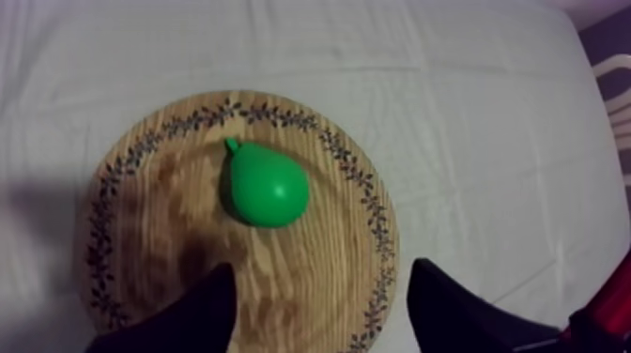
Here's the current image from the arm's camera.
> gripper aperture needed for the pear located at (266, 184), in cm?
Approximately 8.5 cm.
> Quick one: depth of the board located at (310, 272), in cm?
The board located at (310, 272) sits about 35.4 cm away.
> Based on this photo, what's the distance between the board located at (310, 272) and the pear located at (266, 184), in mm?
About 104 mm, straight-line.
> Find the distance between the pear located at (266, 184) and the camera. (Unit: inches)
Roughly 12.3 in from the viewpoint.
